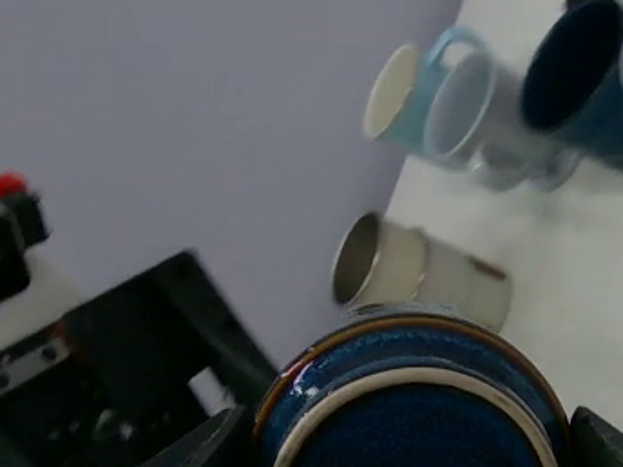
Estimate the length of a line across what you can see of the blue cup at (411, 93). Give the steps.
Actual size ≈ 10.2 cm
Endpoints: (383, 141), (451, 27)
Size in the image = √((451 - 383)² + (141 - 27)²) = 133 px
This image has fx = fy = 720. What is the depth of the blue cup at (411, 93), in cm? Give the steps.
Distance from the camera = focal length · actual size / size in the image = 720 · 10.2 / 133 = 55.2 cm
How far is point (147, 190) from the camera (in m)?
0.743
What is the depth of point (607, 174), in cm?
49.2
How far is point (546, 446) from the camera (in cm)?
11.6
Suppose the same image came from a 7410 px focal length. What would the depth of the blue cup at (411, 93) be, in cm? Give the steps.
Distance from the camera = focal length · actual size / size in the image = 7410 · 10.2 / 133 = 568.3 cm
